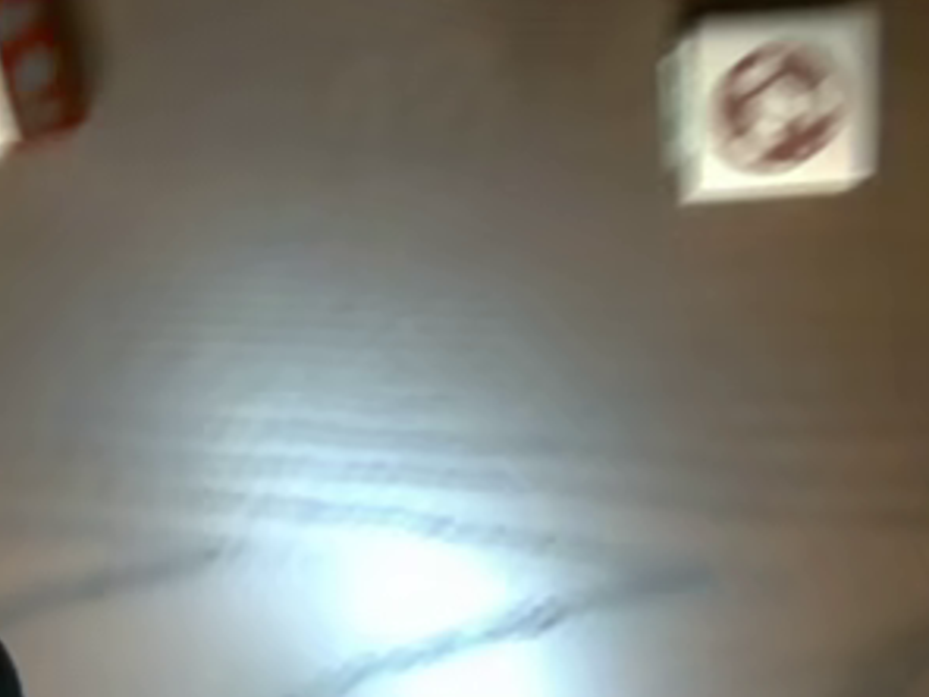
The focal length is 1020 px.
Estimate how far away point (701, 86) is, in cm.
17.4
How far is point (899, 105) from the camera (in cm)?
20.2
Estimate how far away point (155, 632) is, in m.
0.24
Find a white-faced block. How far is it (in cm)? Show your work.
Position in the image: (773, 98)
Edge pixels: (767, 13), (779, 194)
Apparent size = sqrt((779 - 767)^2 + (194 - 13)^2) = 181 px
Actual size ≈ 3.1 cm
Depth = focal length * actual size / apparent size = 1020 * 3.1 / 181 = 17.5 cm
